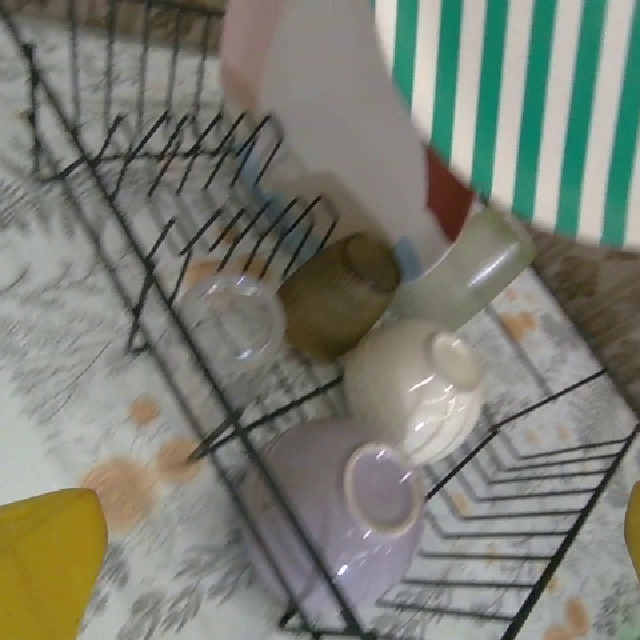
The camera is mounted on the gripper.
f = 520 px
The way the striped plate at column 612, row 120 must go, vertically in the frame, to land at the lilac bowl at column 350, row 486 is down.
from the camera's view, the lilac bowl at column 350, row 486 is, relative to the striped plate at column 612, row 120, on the left.
